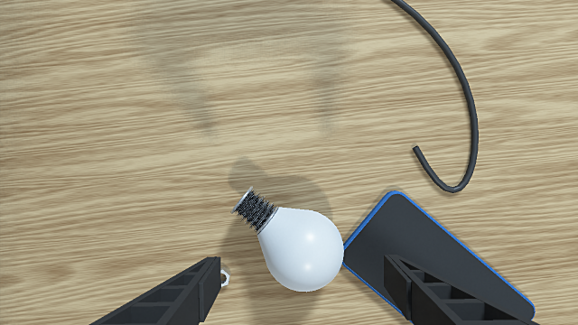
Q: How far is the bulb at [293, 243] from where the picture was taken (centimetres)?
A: About 23.3 cm from the camera.
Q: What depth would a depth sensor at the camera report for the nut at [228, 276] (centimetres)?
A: 28.1 cm.
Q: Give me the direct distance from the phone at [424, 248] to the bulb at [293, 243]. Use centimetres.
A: Straight line: 11.8 cm.
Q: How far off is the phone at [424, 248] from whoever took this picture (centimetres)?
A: Somewhere near 28.2 cm.
